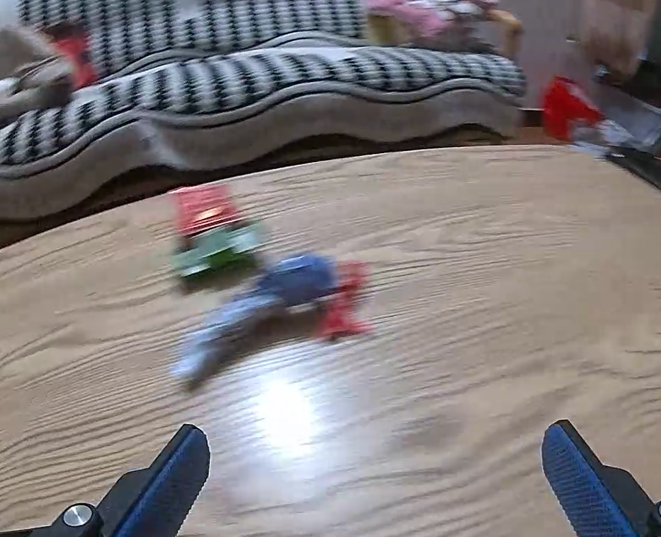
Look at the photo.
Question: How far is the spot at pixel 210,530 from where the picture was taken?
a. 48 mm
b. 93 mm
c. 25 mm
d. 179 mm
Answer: d

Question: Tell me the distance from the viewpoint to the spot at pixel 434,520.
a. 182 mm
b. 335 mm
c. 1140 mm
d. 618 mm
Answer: a

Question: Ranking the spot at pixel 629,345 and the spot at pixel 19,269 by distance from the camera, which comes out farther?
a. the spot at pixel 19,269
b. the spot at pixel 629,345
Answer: a

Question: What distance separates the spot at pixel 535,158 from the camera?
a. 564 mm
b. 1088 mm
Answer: a

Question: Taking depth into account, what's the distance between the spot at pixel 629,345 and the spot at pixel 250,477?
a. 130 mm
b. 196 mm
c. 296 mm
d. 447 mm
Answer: c

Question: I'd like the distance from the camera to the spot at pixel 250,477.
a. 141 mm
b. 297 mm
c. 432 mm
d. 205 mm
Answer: d

